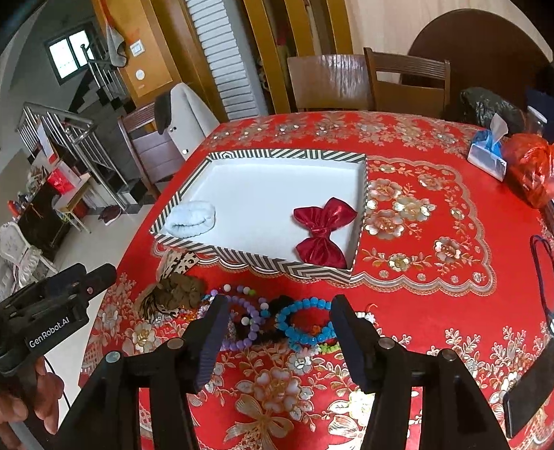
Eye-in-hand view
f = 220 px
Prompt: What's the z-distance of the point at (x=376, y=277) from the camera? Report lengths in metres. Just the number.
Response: 0.247

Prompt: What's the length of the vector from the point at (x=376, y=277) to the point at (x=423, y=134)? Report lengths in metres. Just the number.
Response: 0.423

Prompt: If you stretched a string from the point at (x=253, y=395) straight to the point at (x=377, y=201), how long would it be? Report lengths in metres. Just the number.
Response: 0.315

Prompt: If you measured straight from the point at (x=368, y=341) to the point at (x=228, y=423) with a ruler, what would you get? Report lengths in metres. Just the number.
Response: 0.211

